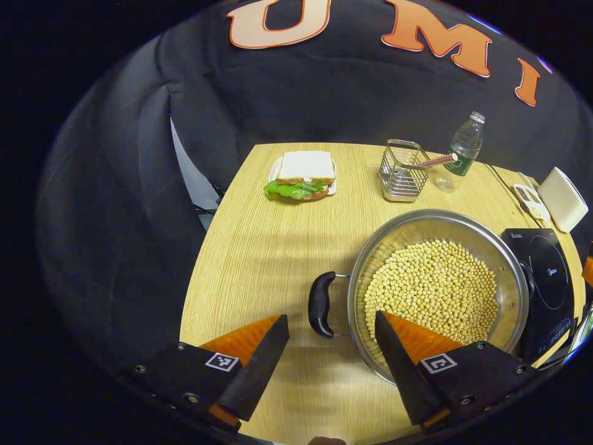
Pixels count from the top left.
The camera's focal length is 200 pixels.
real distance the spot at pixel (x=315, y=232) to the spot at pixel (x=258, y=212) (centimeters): 10.5
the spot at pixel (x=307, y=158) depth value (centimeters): 35.2
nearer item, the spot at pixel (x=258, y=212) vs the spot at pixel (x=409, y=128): spot at pixel (x=258, y=212)
